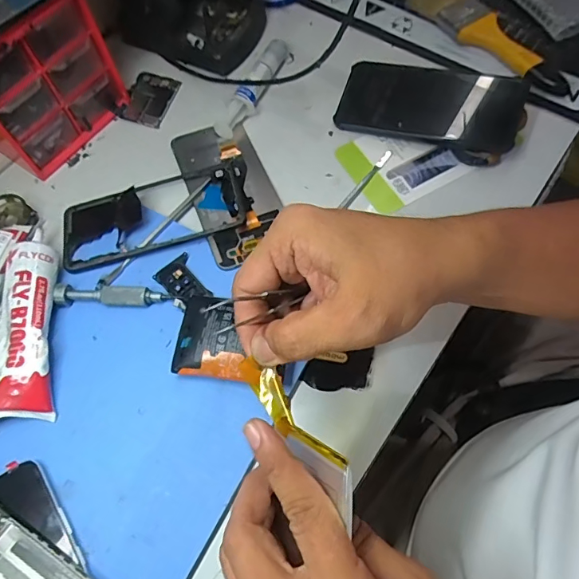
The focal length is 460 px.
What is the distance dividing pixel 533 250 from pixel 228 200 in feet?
0.834

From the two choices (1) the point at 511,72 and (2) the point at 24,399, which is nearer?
(2) the point at 24,399

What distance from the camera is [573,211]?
297 mm

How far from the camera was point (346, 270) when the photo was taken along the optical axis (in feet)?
0.710

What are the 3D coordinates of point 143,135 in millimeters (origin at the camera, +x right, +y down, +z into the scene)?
(-150, -158, 466)

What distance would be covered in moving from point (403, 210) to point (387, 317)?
22.9 cm

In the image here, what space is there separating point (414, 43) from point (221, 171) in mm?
271

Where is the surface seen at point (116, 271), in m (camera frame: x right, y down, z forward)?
(-0.147, -0.015, 0.388)

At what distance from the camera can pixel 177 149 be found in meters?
0.448

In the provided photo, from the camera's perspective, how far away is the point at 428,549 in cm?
34.9

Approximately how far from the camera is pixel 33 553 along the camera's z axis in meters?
0.289

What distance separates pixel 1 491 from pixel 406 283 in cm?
30.2

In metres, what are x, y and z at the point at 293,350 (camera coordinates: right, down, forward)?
(0.002, 0.030, 0.221)

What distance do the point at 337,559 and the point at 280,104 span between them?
41.9 centimetres

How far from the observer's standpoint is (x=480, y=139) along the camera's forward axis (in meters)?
0.409

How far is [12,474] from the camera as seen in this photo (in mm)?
316

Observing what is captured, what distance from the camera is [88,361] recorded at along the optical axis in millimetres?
359

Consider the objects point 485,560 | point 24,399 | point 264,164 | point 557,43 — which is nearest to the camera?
point 485,560

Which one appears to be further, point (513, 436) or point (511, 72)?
point (511, 72)

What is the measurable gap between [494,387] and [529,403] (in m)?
0.035

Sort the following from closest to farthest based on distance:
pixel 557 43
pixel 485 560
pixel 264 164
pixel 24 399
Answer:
pixel 485 560 < pixel 24 399 < pixel 264 164 < pixel 557 43

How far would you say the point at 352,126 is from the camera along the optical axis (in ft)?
1.470

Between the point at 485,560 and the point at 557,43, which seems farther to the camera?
the point at 557,43
